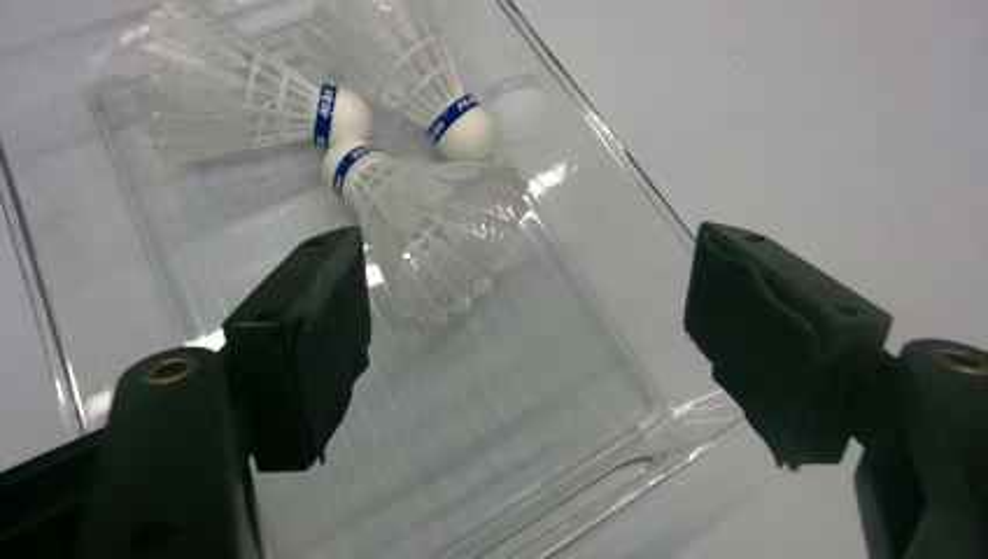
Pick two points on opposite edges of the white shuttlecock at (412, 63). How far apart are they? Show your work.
Physical size ≈ 3.5 cm
Edge pixels: (382, 105), (434, 34)
Apparent size = √((434 − 382)² + (105 − 34)²) = 88 px
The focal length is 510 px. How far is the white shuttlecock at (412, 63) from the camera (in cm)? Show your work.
Depth = focal length × physical size ÷ apparent size = 510 × 3.5 ÷ 88 = 20.3 cm
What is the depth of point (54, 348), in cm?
19.0
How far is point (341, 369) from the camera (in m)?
0.089
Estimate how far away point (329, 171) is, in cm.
19.7
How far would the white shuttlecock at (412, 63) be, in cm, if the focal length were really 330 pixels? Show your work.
Depth = focal length × physical size ÷ apparent size = 330 × 3.5 ÷ 88 = 13.1 cm
